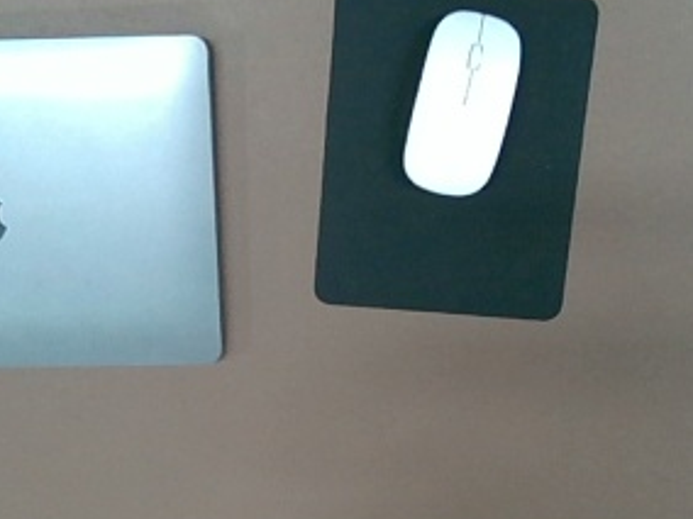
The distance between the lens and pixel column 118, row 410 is 64.4 centimeters.
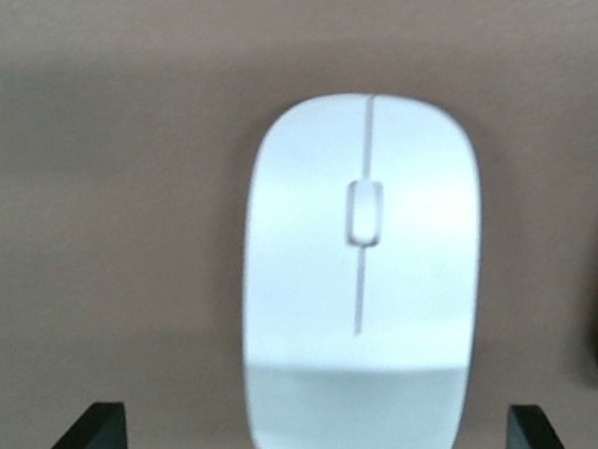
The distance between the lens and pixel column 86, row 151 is 17.7 centimeters.
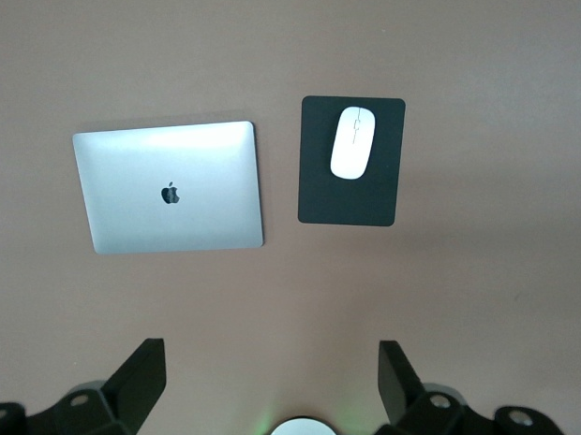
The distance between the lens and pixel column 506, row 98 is 56.6 centimeters.
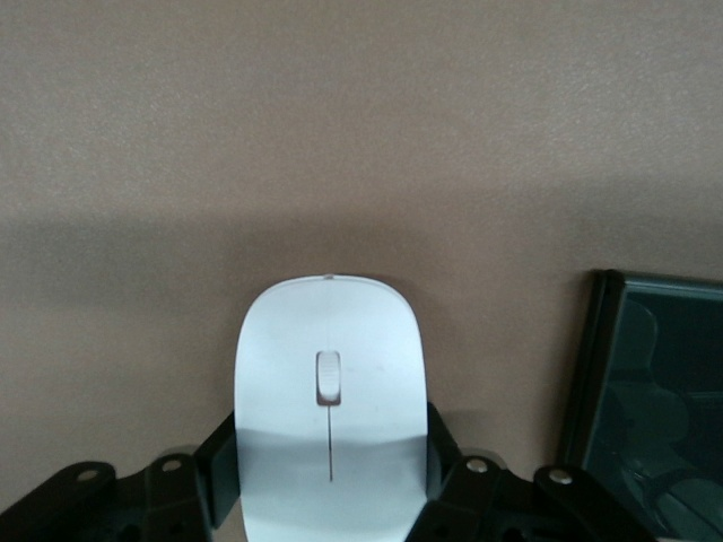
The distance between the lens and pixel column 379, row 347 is 12.8 centimeters.
